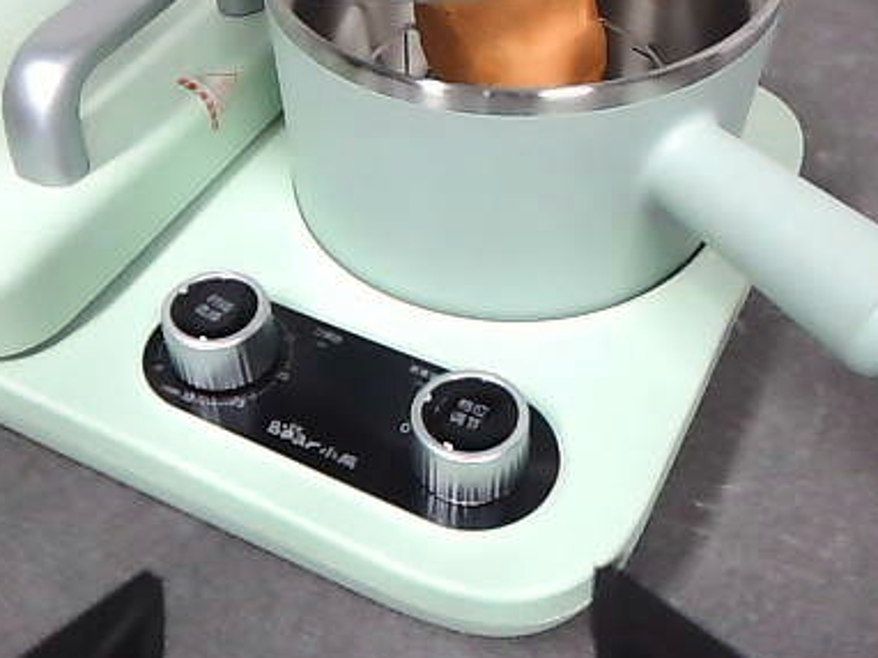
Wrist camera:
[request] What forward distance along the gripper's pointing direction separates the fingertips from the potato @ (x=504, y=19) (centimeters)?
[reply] Close to 21.5 cm.
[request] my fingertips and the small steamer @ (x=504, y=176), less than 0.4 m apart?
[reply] yes
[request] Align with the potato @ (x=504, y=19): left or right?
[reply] Hmm, right.
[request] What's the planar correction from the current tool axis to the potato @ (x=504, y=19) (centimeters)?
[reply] You'd move 3.8 cm to the right and 5.4 cm up.
